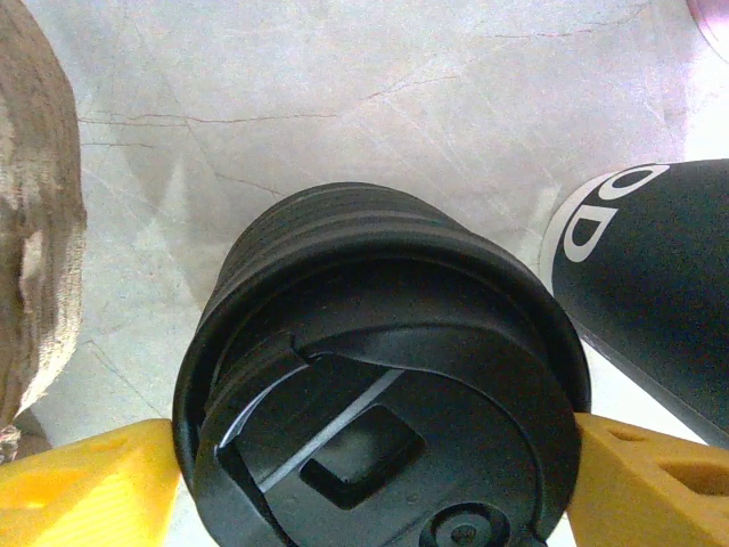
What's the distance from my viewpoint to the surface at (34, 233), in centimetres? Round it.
7 centimetres
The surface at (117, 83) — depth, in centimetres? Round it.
12 centimetres
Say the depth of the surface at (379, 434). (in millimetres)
77 millimetres
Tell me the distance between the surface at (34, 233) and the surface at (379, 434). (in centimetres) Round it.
6 centimetres
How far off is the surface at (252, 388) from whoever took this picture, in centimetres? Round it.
7 centimetres
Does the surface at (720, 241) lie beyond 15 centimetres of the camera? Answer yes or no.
no
